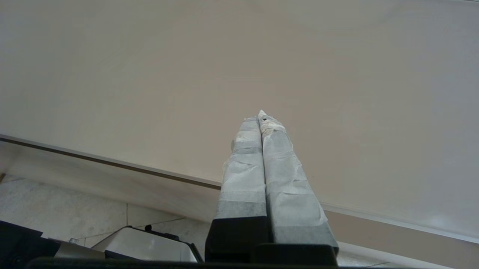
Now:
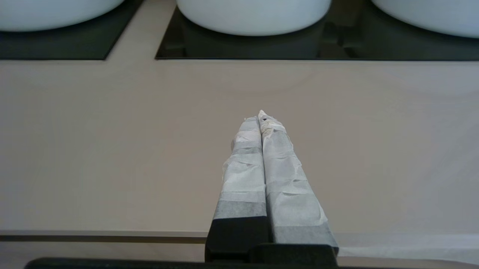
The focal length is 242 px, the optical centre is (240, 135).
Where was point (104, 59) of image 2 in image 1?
out of view
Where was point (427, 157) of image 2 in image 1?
out of view
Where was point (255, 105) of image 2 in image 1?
[317, 46]
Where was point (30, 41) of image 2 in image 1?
out of view
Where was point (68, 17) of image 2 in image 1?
out of view
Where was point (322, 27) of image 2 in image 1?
out of view
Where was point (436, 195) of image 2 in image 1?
out of view
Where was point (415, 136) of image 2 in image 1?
out of view
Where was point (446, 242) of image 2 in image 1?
out of view
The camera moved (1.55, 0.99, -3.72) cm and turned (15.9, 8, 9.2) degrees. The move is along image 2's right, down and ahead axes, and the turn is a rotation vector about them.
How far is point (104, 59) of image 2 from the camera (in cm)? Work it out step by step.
Match in image 1: out of view, so can't triangulate
Depth by eye ≈ 39.4 cm
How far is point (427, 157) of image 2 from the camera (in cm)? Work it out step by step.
Match in image 1: out of view, so can't triangulate
Depth by eye ≈ 26.6 cm
